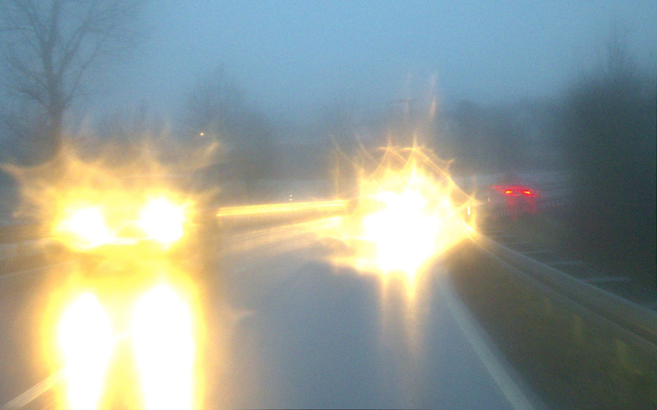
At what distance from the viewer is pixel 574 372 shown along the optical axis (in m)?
9.80

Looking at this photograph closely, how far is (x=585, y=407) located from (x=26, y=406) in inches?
153

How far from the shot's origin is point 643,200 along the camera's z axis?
29.8 m

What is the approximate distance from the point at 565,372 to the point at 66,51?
59.4 metres

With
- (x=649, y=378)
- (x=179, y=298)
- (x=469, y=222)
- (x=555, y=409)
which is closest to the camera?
(x=555, y=409)

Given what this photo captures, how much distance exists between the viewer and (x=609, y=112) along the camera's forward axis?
38.3 metres

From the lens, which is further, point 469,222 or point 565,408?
point 469,222

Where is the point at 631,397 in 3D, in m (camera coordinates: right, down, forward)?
(2.25, 1.44, 8.65)

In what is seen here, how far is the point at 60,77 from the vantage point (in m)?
65.5

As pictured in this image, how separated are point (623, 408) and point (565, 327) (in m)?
4.99

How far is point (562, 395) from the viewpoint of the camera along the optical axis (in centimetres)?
889

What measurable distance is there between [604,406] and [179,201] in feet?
40.1

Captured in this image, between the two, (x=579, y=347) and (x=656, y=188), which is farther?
(x=656, y=188)

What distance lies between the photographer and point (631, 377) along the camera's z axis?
9.35 metres

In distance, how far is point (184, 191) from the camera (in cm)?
2141

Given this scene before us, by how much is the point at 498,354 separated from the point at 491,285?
25.0 ft

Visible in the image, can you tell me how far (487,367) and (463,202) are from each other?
15055 mm

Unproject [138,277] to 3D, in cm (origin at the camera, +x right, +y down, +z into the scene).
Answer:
(-310, 127, 1937)

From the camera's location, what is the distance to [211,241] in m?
20.4

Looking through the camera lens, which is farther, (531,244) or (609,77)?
(609,77)

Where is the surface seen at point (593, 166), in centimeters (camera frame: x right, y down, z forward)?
(870, -111, 3821)

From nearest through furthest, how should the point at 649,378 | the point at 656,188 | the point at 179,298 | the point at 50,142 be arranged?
the point at 649,378 < the point at 179,298 < the point at 656,188 < the point at 50,142

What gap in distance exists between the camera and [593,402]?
8460 millimetres
